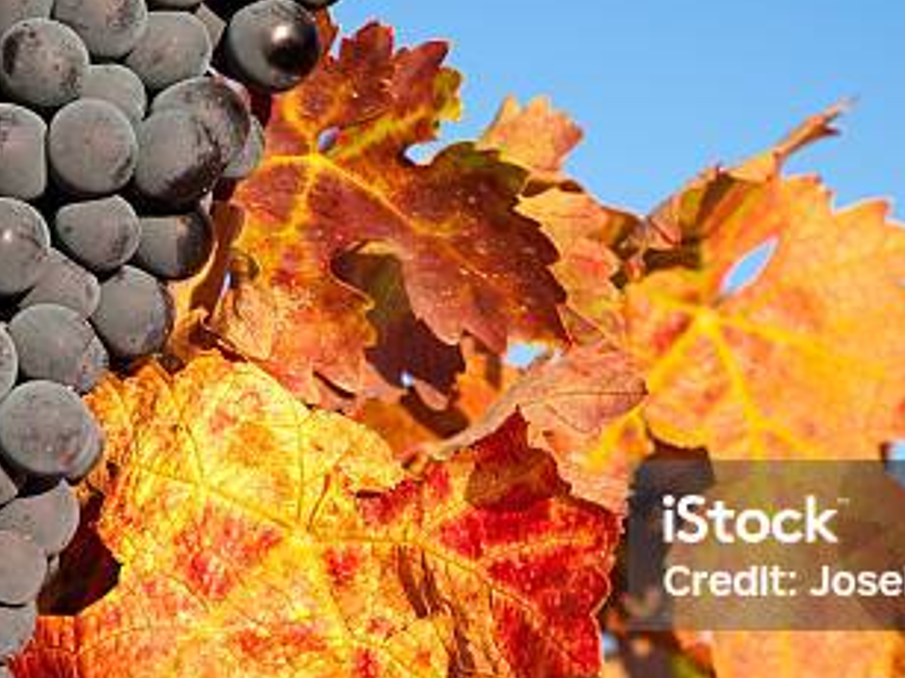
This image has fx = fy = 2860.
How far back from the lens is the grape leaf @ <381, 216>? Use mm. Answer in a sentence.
The grape leaf @ <381, 216> is at a depth of 494 millimetres.
